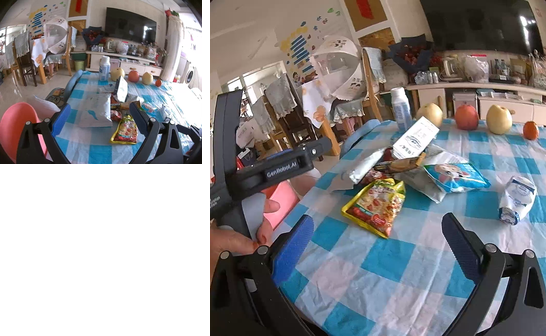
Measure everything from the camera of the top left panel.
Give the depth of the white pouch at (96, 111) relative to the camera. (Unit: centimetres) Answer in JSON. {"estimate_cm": 21}
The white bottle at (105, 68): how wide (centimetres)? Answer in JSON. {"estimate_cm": 6}
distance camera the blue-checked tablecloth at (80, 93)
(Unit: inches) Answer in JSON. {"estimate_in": 13}
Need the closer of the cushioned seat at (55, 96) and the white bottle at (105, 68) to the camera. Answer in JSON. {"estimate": "white bottle"}
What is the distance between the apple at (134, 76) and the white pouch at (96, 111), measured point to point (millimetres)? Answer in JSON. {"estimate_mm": 330}
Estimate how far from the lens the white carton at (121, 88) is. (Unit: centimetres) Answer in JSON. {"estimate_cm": 30}
